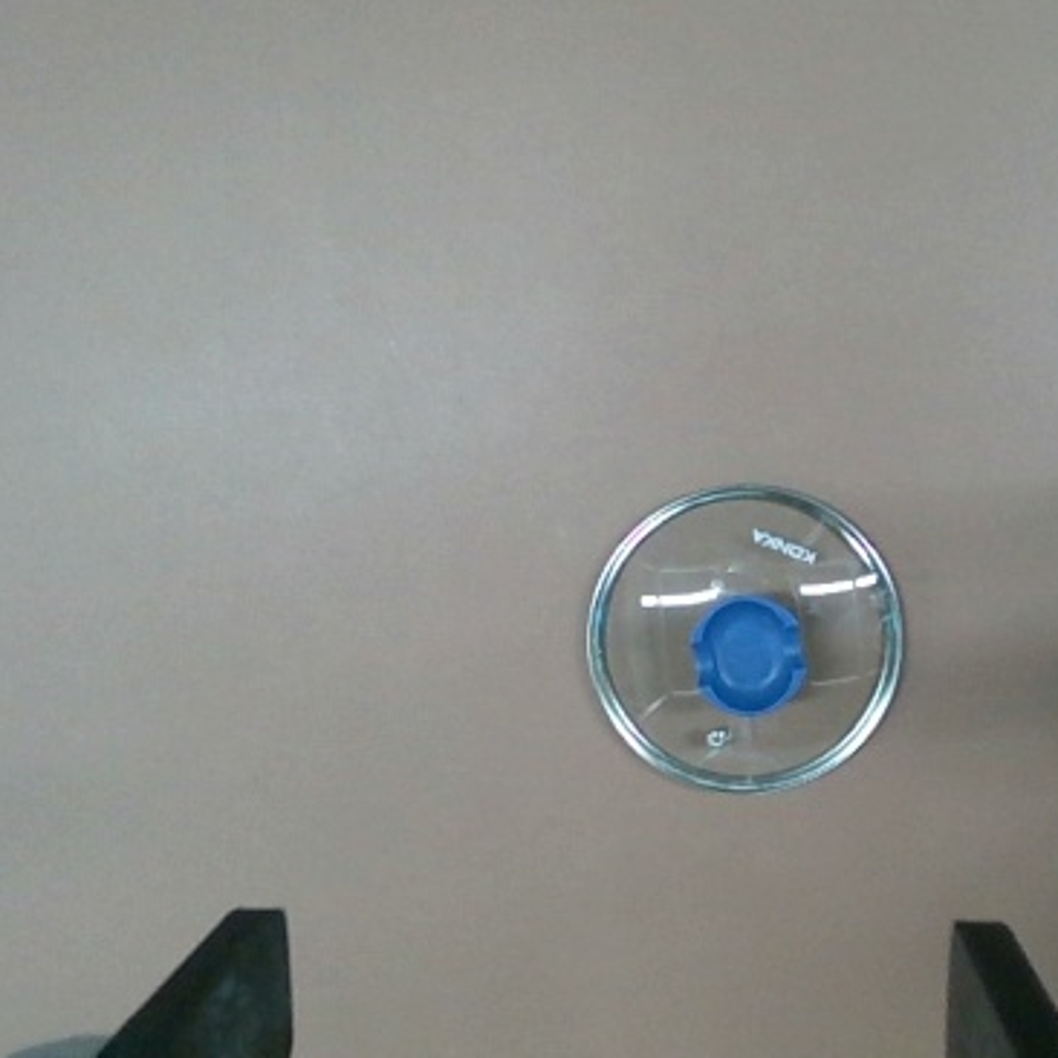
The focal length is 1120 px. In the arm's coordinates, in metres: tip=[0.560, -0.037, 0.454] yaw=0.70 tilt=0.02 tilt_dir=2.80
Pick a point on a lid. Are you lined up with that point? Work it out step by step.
Lid: at (747, 640)
Where the gripper would land: (684, 618)
Offset right in the picture ≈ 0.033 m
Offset up in the picture ≈ -0.006 m
Picture right, in the arm's axes = (cos(yaw), sin(yaw)) = (cos(0.70), sin(0.70)) = (0.765, 0.644)
Picture up, in the arm's axes = (-sin(yaw), cos(yaw)) = (-0.644, 0.765)
Move = offset right · picture right + offset up · picture up = 0.033 · (0.765, 0.644) + (-0.006) · (-0.644, 0.765) = (0.029, 0.017) m
Target = tip + move = (0.560, -0.037) + (0.029, 0.017) = (0.589, -0.020) m
Length of the move = √(0.029² + 0.017²) = 0.034 m
Lined up (within 0.02 m)? 0.034 ≥ 0.02, so no
